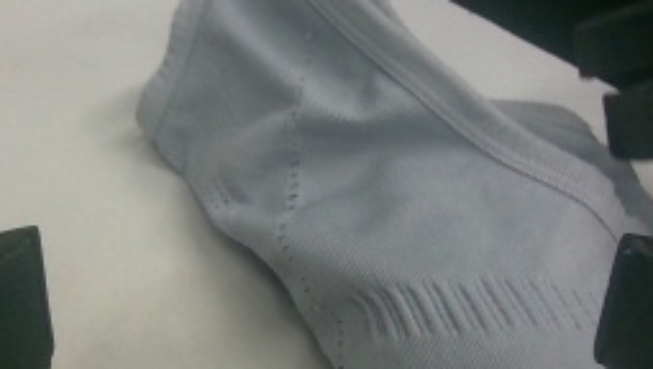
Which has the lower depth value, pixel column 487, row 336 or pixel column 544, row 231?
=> pixel column 487, row 336
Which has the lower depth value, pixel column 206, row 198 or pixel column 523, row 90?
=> pixel column 206, row 198
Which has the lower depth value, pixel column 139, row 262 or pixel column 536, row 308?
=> pixel column 536, row 308
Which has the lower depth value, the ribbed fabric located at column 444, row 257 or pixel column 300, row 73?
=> the ribbed fabric located at column 444, row 257
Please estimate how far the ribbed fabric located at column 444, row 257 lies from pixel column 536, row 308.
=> about 1.1 in
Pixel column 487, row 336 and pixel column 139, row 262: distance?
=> about 5.0 in
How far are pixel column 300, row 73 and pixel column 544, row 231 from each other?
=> about 3.9 in
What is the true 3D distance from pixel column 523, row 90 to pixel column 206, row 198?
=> about 9.3 in
